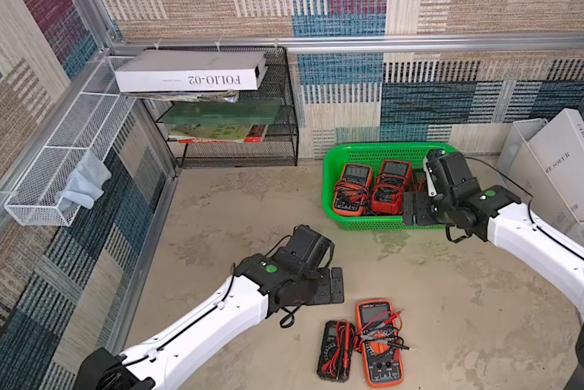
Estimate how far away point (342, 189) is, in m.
1.06
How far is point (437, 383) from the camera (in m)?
0.84
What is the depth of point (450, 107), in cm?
113.9
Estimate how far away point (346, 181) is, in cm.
108.1
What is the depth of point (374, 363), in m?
0.82
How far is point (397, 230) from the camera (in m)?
1.06
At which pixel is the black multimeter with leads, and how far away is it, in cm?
(339, 337), 85.4 cm
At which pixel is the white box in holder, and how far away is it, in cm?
(565, 154), 95.9 cm
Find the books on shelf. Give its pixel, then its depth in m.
(186, 121), 0.942 m
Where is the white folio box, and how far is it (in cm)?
(172, 68), 81.6 cm
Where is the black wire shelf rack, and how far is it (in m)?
(259, 128), 1.061 m
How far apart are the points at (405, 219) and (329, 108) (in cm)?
46.4
